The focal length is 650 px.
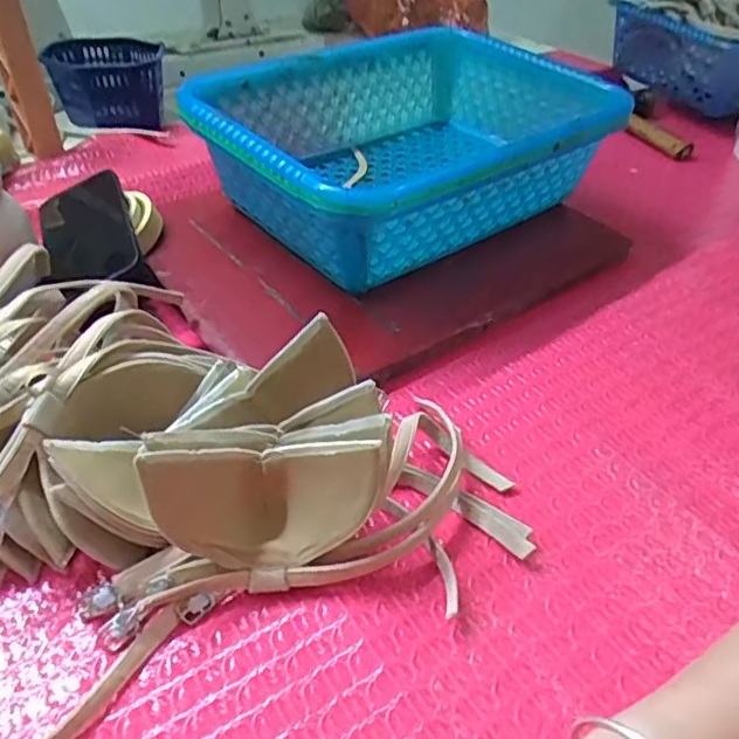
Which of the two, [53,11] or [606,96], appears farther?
[53,11]

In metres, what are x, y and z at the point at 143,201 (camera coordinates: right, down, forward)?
(-0.205, -0.152, 0.589)

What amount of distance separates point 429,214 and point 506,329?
0.117 meters

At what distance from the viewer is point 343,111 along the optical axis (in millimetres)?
707

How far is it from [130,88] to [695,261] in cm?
60.6

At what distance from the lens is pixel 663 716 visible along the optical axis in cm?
23.1

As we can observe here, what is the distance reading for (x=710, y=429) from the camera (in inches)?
18.07

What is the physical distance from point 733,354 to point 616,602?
0.887ft

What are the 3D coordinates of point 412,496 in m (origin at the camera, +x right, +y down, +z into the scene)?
(0.027, 0.080, 0.412)

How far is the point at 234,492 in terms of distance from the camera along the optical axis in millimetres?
342

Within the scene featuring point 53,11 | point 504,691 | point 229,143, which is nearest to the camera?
point 504,691

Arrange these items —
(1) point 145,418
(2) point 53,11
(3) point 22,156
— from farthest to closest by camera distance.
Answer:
(2) point 53,11 → (3) point 22,156 → (1) point 145,418

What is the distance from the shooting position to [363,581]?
1.183ft

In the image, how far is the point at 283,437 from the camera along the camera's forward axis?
0.358 m

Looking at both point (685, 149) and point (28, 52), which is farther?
point (685, 149)

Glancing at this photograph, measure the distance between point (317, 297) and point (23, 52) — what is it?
0.355m

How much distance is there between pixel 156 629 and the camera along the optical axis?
1.101 ft

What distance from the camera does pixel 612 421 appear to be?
0.462 meters

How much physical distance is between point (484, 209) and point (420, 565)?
1.056 feet

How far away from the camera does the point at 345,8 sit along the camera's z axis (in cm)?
114.3

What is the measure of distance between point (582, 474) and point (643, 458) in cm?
4.6

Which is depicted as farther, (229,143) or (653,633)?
(229,143)

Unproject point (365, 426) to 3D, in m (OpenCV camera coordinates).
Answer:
(-0.002, 0.029, 0.336)
